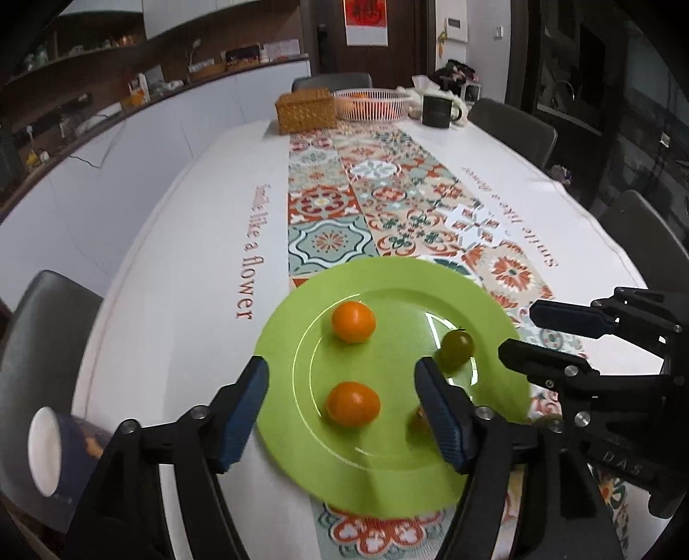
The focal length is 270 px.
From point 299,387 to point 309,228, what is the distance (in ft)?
0.676

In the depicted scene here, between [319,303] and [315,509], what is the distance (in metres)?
0.169

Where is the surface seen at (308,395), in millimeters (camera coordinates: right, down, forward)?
(-25, 76, 186)

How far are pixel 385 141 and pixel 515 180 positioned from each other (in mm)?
301

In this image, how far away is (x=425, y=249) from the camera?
288 millimetres

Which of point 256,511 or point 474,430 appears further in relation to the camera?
point 256,511

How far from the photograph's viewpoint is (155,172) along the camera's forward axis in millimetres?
1001

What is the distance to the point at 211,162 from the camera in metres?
0.549

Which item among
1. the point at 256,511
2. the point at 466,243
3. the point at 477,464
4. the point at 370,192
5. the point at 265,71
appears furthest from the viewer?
the point at 265,71

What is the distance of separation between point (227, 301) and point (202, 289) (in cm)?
4.4

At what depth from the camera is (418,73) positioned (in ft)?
5.071

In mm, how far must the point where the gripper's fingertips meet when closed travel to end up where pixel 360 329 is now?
67

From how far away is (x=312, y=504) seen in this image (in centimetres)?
13.9

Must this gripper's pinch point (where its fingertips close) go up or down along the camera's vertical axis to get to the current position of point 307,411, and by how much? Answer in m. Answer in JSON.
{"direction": "down", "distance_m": 0.050}

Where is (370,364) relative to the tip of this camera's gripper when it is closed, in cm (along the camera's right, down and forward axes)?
(2.3, 2.1, 7.2)

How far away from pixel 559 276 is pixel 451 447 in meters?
0.313

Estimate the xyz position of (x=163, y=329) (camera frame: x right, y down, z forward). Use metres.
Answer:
(-0.194, 0.040, 0.240)

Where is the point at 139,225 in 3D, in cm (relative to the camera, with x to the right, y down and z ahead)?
(-90.7, -30.3, 90.5)

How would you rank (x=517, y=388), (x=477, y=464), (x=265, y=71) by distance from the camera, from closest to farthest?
(x=477, y=464), (x=517, y=388), (x=265, y=71)

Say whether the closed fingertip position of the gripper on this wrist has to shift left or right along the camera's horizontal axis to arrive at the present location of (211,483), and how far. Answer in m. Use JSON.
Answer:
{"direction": "left", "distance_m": 0.032}

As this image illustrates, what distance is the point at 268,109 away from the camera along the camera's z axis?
1.346m

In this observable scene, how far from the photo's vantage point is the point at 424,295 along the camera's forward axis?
233 mm

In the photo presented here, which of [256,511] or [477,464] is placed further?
[256,511]

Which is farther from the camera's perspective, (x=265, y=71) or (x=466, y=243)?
(x=265, y=71)

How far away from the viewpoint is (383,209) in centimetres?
34.4

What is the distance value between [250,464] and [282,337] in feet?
0.347

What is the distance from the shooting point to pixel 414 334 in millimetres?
216
